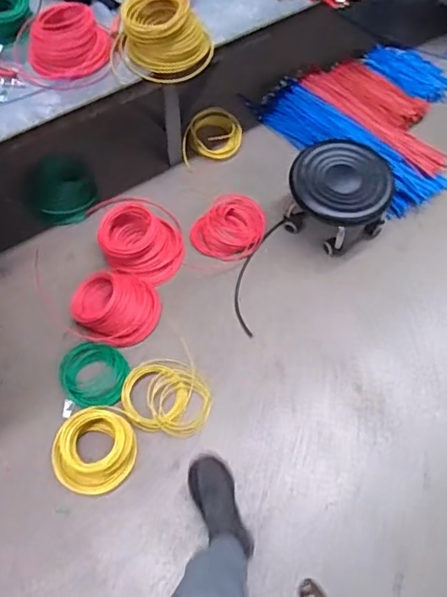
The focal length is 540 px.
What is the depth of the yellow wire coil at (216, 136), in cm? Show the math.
Edge pixels: (182, 137), (243, 137)
Actual size ≈ 21.3 cm
Size in the image = 243 − 182 = 61 px
Distance from the camera = focal length × actual size ÷ size in the image = 540 × 21.3 ÷ 61 = 188.6 cm
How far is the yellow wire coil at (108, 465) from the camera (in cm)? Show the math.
Edge pixels: (93, 407), (93, 496)
Actual size ≈ 23.8 cm
Size in the image = 496 − 407 = 89 px
Distance from the camera = focal length × actual size ÷ size in the image = 540 × 23.8 ÷ 89 = 144.4 cm
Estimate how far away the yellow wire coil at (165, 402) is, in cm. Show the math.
Edge pixels: (120, 398), (211, 398)
Actual size ≈ 25.7 cm
Size in the image = 211 − 120 = 91 px
Distance from the camera = focal length × actual size ÷ size in the image = 540 × 25.7 ÷ 91 = 152.5 cm
